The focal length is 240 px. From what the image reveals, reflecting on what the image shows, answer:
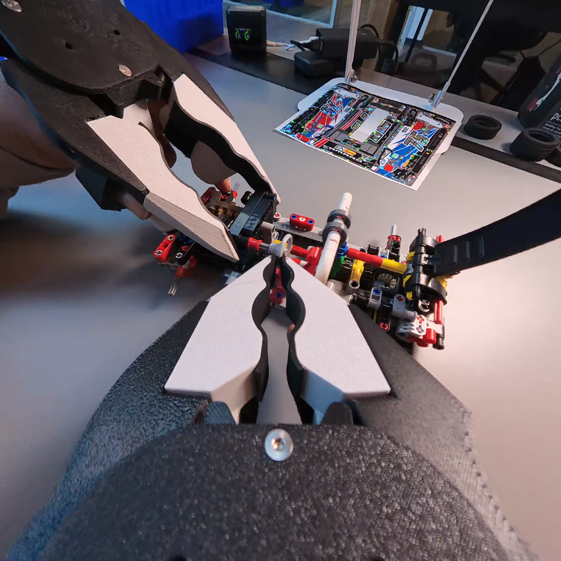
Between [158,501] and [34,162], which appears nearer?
[158,501]

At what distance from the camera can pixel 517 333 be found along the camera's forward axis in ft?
0.595

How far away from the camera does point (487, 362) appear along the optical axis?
0.169 metres

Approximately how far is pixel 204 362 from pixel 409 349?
0.513ft

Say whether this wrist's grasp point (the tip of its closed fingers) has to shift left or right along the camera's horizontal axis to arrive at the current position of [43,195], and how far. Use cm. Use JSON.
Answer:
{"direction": "left", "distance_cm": 25.0}

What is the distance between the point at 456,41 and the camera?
2371 mm

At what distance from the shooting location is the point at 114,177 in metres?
0.120

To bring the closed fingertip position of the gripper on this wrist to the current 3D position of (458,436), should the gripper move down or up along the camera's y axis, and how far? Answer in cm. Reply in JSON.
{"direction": "down", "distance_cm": 5.1}

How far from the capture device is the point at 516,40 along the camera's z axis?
1476 mm

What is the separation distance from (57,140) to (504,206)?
0.383 m

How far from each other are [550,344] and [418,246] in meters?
0.136

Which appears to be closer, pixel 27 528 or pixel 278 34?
pixel 27 528

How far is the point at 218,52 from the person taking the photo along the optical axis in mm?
489

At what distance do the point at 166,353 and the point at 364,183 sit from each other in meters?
0.276

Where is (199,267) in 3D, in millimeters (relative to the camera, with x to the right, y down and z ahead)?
(-71, -11, 205)

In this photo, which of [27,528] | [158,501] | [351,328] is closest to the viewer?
[158,501]

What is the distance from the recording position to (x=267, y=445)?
0.050 metres

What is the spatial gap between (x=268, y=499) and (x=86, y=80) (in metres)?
0.181

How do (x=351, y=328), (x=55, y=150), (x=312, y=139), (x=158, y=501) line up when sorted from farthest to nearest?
1. (x=312, y=139)
2. (x=55, y=150)
3. (x=351, y=328)
4. (x=158, y=501)

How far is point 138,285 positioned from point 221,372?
16.2cm

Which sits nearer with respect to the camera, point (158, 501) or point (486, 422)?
point (158, 501)

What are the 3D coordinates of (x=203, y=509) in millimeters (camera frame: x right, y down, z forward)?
(-13, 40, 41)

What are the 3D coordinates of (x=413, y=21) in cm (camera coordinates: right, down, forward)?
(141.7, -275.4, 250.6)

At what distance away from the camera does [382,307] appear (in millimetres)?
160

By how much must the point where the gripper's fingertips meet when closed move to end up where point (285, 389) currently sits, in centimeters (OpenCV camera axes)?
(0.3, 8.7, 0.4)

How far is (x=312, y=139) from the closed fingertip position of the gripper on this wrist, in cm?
24.8

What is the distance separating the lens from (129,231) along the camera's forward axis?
0.739ft
